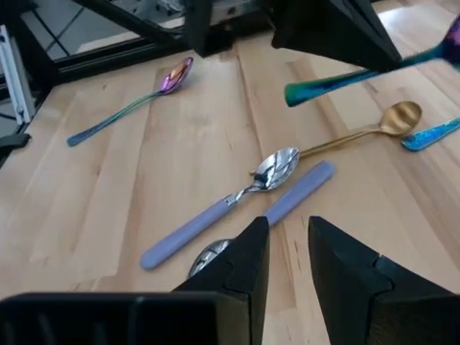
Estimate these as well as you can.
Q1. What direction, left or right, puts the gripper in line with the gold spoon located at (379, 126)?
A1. Should be right.

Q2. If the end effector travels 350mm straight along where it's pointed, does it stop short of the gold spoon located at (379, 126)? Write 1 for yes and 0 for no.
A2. 0

